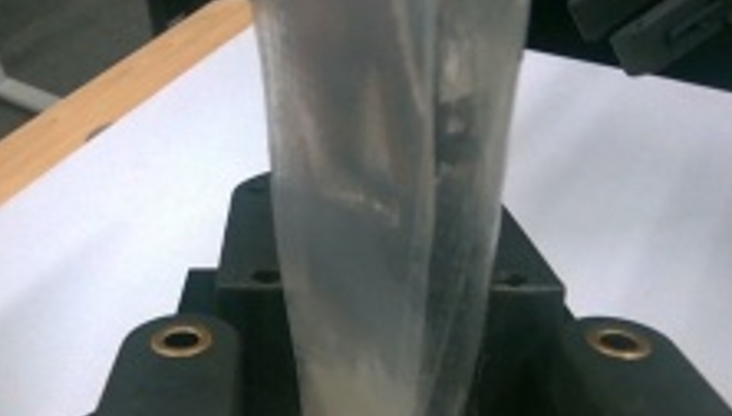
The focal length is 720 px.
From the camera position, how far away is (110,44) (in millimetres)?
2048

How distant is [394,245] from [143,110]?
0.512 metres

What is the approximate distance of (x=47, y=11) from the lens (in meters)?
2.242

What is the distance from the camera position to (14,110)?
1.798 meters

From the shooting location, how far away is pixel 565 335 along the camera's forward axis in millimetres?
81

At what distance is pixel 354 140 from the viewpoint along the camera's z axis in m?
0.075

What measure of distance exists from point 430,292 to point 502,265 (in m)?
0.017

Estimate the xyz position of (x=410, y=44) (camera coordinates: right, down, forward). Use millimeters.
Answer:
(4, -15, 69)

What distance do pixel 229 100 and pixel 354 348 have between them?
497 millimetres

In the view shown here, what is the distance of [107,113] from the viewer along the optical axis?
579mm

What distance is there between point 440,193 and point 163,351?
0.110 feet

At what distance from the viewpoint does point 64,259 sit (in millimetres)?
424

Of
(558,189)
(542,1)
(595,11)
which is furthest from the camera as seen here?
(542,1)

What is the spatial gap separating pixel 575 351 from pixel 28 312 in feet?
1.253

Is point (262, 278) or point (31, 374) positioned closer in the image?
point (262, 278)

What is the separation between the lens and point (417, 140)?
7.2 centimetres

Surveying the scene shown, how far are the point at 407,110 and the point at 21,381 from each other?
0.352m

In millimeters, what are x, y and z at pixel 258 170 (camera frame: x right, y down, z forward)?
(-74, -25, 488)

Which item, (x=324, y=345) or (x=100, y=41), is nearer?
(x=324, y=345)

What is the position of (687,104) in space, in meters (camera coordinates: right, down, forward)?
(0.230, -0.074, 0.541)

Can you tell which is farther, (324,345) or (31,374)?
(31,374)

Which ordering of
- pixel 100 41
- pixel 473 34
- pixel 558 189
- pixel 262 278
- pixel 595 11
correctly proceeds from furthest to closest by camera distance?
pixel 100 41, pixel 558 189, pixel 595 11, pixel 262 278, pixel 473 34

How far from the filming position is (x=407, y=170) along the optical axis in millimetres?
73
